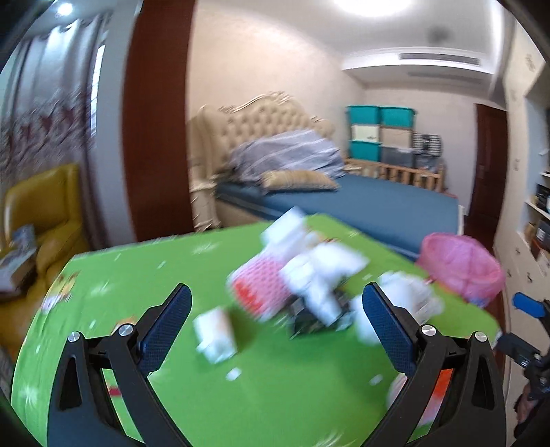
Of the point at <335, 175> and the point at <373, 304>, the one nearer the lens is the point at <373, 304>.
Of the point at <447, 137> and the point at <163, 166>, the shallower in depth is the point at <163, 166>.
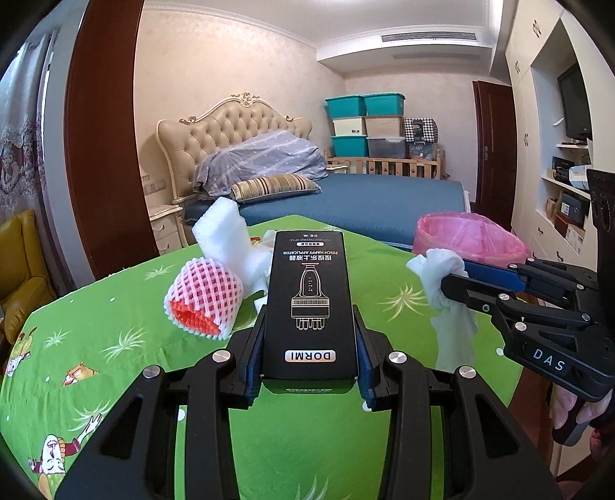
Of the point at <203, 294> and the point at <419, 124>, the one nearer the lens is the point at <203, 294>.
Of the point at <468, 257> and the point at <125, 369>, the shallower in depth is the point at <125, 369>.
